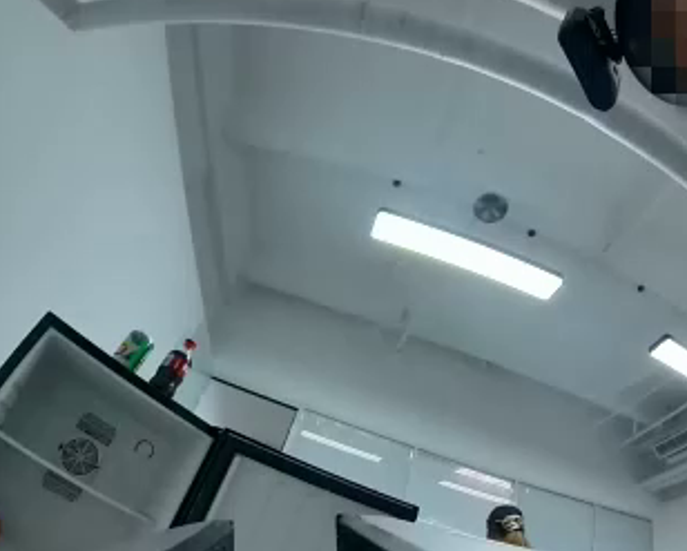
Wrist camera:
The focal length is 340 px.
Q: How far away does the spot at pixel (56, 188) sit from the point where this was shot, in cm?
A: Close to 94.2 cm.
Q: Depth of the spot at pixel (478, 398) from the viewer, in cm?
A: 309.1 cm or so.
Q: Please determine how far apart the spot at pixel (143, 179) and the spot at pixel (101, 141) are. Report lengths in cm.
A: 34.7 cm
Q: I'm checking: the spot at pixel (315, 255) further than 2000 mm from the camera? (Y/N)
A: Y.
